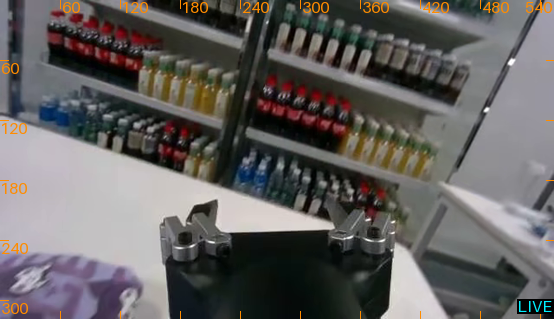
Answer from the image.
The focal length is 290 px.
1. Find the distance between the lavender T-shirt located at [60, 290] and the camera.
0.21m
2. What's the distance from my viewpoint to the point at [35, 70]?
1.30m
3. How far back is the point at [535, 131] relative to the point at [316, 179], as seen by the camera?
0.37m
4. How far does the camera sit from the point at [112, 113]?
1.39m
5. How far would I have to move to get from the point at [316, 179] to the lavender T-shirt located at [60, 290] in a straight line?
1.27m
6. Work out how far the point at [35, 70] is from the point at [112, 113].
0.36m
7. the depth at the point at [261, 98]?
1.28m
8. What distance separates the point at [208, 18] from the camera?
1.23m
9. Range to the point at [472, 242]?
2.13m
